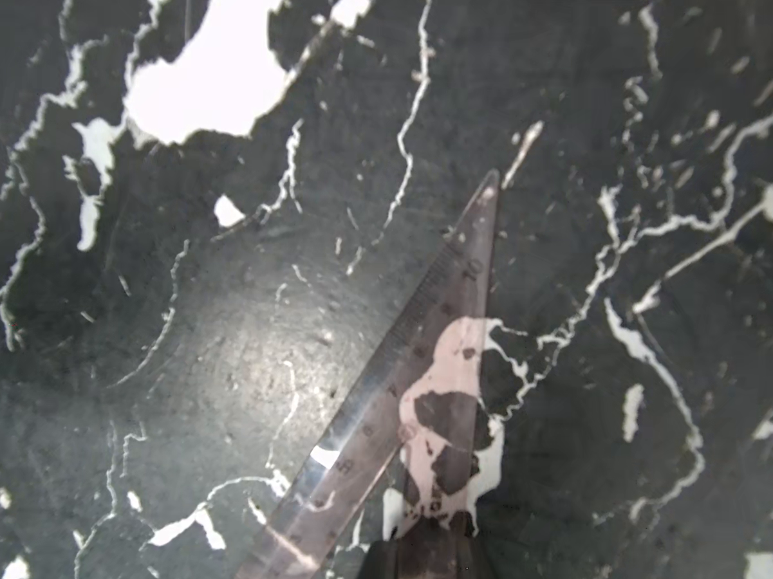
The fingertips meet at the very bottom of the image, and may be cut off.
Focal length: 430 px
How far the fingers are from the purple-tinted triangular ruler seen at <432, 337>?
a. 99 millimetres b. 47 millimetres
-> b.
